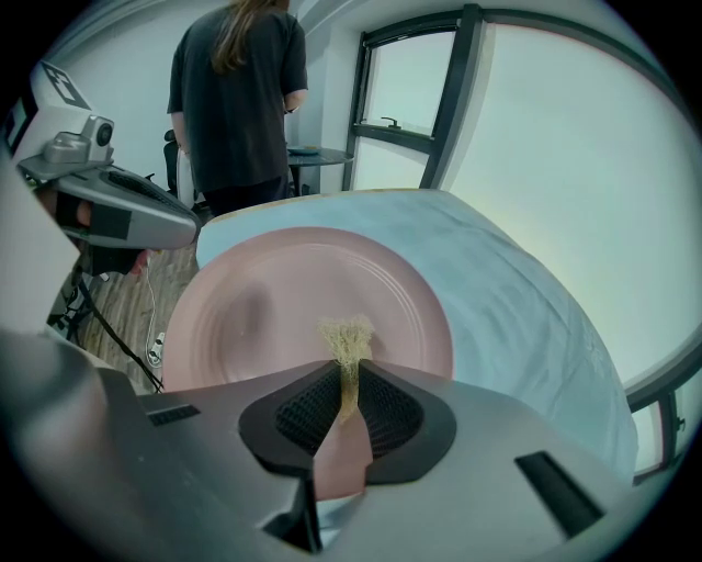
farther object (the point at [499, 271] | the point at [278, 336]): The point at [499, 271]
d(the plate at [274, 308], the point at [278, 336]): 3 centimetres
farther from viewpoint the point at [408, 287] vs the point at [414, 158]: The point at [414, 158]
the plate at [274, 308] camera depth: 16 centimetres
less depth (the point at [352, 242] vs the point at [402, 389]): The point at [402, 389]
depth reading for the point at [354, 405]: 11 centimetres
